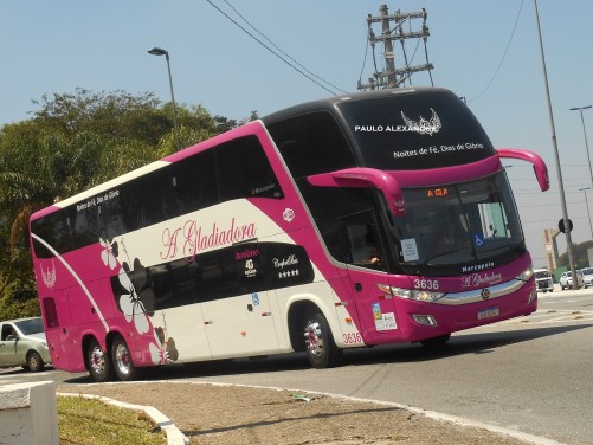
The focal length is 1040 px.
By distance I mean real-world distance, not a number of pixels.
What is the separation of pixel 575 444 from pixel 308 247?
29.3ft

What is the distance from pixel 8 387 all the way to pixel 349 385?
24.1 ft

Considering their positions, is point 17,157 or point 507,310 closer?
point 507,310

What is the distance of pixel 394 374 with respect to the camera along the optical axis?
14.9 m

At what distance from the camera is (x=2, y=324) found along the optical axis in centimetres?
3138

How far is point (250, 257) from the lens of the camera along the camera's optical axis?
17930 mm

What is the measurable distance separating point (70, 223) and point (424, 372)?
36.0 ft

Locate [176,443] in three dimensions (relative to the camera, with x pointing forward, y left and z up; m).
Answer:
(8.99, 1.03, -1.90)

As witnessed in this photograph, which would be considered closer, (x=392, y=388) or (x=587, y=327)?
(x=392, y=388)

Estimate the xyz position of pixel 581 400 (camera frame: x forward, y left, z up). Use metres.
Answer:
(10.33, -2.84, -1.78)

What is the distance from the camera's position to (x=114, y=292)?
71.7 feet

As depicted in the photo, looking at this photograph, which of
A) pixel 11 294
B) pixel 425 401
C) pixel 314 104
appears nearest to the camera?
pixel 425 401

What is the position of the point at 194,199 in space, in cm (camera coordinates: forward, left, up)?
(1901, 185, 42)

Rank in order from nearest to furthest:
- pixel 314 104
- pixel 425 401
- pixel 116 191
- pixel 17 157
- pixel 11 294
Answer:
pixel 425 401, pixel 314 104, pixel 116 191, pixel 17 157, pixel 11 294

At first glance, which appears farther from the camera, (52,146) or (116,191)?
(52,146)

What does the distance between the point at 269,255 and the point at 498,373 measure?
5370 millimetres

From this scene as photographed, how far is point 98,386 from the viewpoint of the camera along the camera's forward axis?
721 inches

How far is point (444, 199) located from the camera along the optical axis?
15.8 meters

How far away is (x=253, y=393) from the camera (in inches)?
543

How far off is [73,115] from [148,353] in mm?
59767

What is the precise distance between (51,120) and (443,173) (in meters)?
64.2

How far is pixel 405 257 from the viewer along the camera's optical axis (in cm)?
1534

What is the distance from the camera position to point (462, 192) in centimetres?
1596
